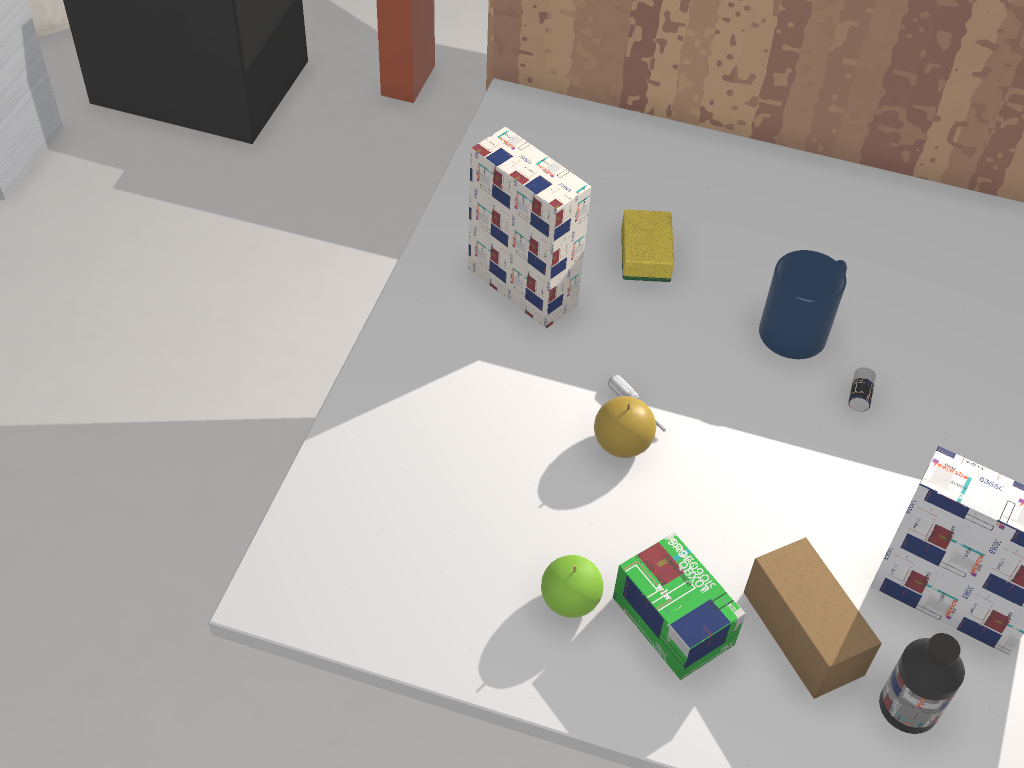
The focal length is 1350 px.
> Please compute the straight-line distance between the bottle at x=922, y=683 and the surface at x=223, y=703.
1.33 m
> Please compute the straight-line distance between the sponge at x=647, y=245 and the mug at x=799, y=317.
0.23 m
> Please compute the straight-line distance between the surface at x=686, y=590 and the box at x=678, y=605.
0.02 m
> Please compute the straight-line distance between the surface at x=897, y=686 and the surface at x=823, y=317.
0.48 m
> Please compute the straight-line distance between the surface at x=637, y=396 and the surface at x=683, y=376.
0.08 m
